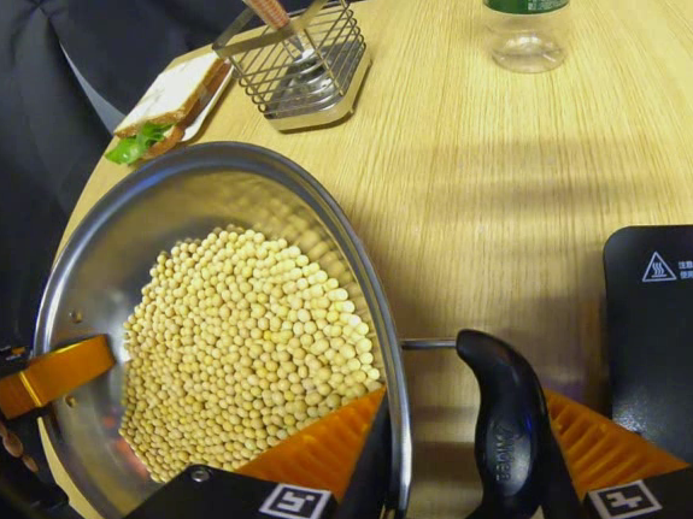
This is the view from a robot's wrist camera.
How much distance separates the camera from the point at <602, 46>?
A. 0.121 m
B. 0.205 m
B
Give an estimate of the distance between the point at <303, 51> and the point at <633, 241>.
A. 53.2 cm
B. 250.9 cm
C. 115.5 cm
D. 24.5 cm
D
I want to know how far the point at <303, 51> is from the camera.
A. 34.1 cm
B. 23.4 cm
B
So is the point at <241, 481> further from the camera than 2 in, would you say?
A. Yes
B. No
A
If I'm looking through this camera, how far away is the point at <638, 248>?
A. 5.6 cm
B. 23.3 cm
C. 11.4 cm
C
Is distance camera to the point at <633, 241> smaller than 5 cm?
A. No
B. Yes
A
